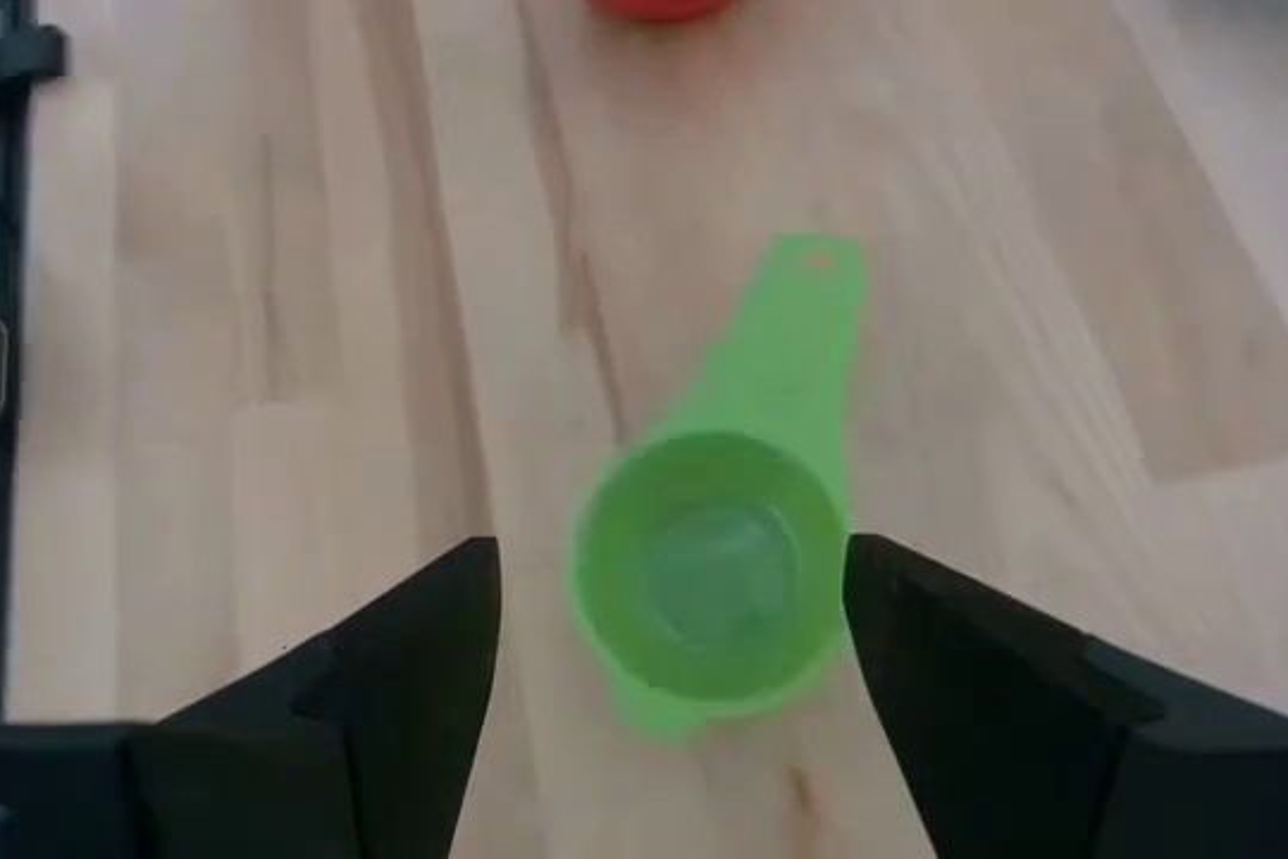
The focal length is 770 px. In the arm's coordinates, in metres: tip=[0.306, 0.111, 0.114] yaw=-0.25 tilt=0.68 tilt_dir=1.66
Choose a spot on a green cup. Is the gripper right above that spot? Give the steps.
Green cup: pixel (716, 516)
Where the gripper would land: (741, 609)
Error right in the picture ≈ -0.006 m
Error up in the picture ≈ 0.027 m
Picture right, in the arm's axes = (cos(yaw), sin(yaw)) = (cos(-0.25), sin(-0.25)) = (0.969, -0.247)
Picture up, in the arm's axes = (-sin(yaw), cos(yaw)) = (0.247, 0.969)
Move = error right × picture right + error up × picture up = -0.006 × (0.969, -0.247) + 0.027 × (0.247, 0.969) = (0.001, 0.028) m
Target = tip + move = (0.306, 0.111) + (0.001, 0.028) = (0.307, 0.139) m
Length of the move = √(0.001² + 0.028²) = 0.028 m
Lined up (within 0.02 m)? 0.028 ≥ 0.02, so no
